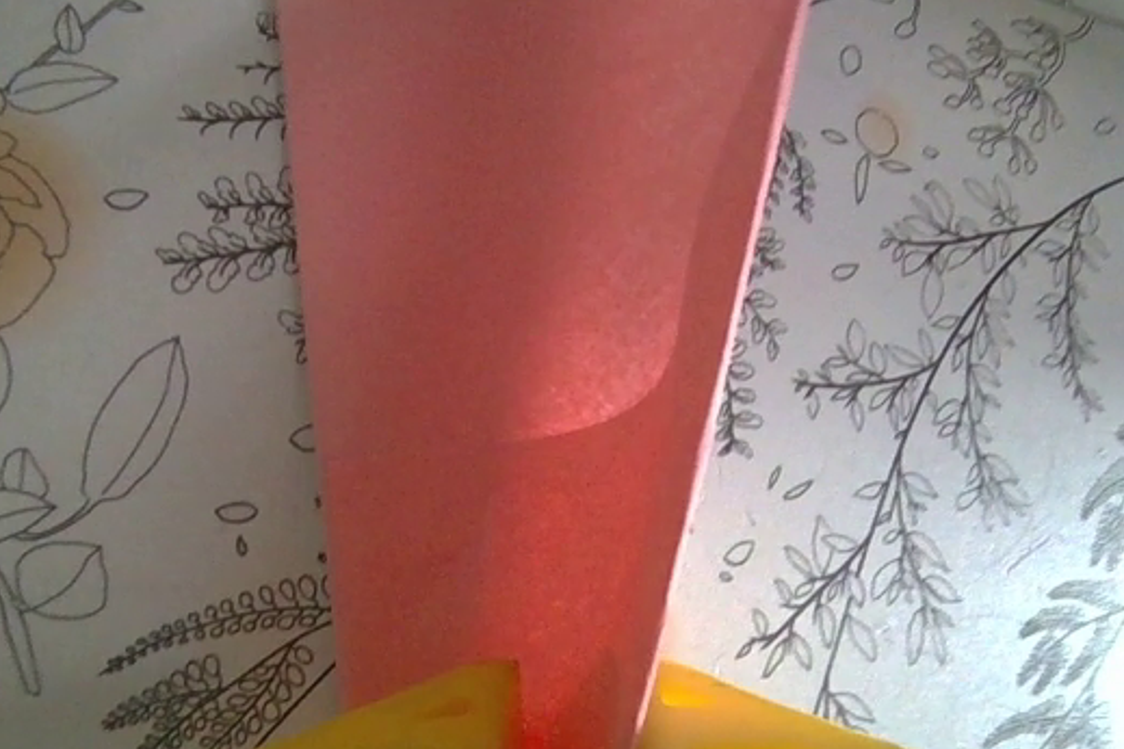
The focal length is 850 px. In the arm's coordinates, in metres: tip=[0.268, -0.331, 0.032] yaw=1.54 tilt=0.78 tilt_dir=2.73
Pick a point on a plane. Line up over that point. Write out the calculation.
Plane: pixel (523, 237)
Spot straight below the gripper: (562, 696)
Offset right in the image ≈ -0.004 m
Offset up in the image ≈ 0.057 m
Image right, in the arm's axes = (cos(yaw), sin(yaw)) = (cos(1.54), sin(1.54)) = (0.031, 1.000)
Image up, in the arm's axes = (-sin(yaw), cos(yaw)) = (-1.000, 0.031)
Move = offset right × image right + offset up × image up = -0.004 × (0.031, 1.000) + 0.057 × (-1.000, 0.031) = (-0.057, -0.002) m
New position = tip + move = (0.268, -0.331) + (-0.057, -0.002) = (0.211, -0.333) m
Distance to move = √((-0.057)² + (-0.002)²) = 0.057 m
Lined up to begin with (within 0.02 m)? 0.057 ≥ 0.02, so no
